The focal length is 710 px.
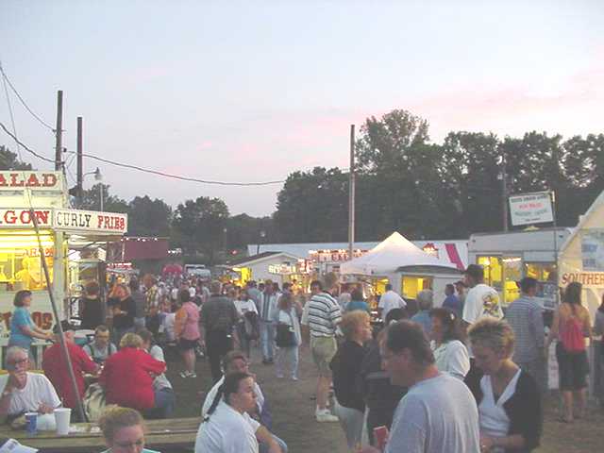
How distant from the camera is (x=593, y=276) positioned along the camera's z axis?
1080 centimetres

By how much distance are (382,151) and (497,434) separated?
68664mm

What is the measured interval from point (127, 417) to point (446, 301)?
9254mm

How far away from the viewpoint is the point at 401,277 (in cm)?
1988

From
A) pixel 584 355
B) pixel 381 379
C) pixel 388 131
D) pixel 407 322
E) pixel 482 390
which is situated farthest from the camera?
pixel 388 131

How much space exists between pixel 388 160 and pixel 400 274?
167ft

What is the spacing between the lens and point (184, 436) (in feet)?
17.4

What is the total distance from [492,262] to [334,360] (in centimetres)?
1253

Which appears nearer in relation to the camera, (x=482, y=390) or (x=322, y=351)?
(x=482, y=390)

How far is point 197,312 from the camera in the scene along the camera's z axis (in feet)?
41.5

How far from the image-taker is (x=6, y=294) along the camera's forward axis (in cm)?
1122

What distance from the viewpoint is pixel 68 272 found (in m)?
13.9

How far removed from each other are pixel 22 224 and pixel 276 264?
2994 centimetres

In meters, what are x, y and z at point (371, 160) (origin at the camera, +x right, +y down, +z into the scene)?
(6.98, -6.60, 71.50)

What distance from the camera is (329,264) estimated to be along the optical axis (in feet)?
91.8

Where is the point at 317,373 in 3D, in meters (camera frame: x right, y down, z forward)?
(0.28, 2.65, 12.84)

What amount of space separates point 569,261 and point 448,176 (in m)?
50.6

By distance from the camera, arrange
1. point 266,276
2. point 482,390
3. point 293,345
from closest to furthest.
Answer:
point 482,390 < point 293,345 < point 266,276

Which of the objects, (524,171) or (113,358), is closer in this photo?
(113,358)

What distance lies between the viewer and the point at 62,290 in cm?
1199

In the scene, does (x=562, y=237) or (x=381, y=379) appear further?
(x=562, y=237)

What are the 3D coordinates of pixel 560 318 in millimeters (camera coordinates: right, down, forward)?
(3182, 1134, 8758)

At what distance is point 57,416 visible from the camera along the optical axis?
538 centimetres
